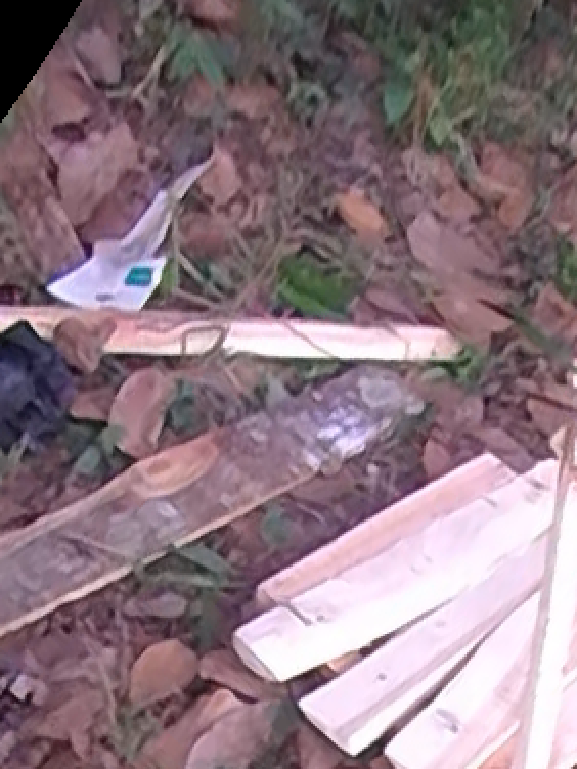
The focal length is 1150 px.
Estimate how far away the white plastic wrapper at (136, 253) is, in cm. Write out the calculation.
Edges: (49, 295), (213, 152)
Real size ≈ 22.5 cm
Size in the image = sqrt((213 - 49)^2 + (295 - 152)^2) = 218 px
Distance from the camera = focal length * real size / size in the image = 1150 * 22.5 / 218 = 118.7 cm
